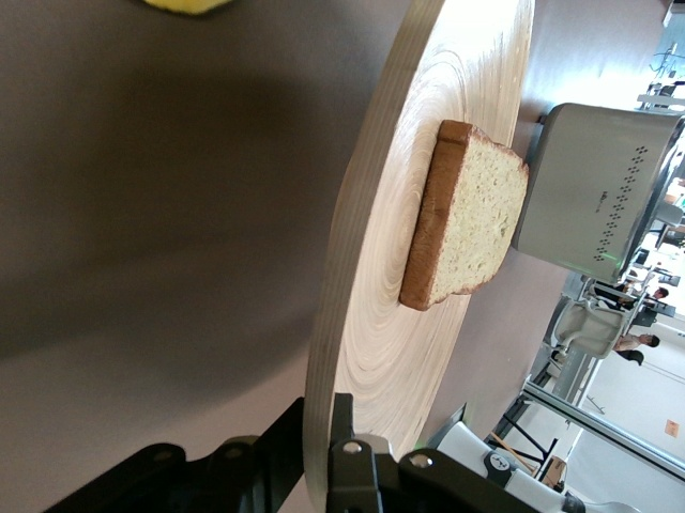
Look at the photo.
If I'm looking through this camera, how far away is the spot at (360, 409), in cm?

22.2 cm

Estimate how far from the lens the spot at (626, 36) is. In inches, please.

32.8 in

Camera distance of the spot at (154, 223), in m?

0.237 m

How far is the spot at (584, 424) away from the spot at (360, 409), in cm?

135.9 cm

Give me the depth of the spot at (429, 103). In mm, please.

177 mm

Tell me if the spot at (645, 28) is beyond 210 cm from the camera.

no

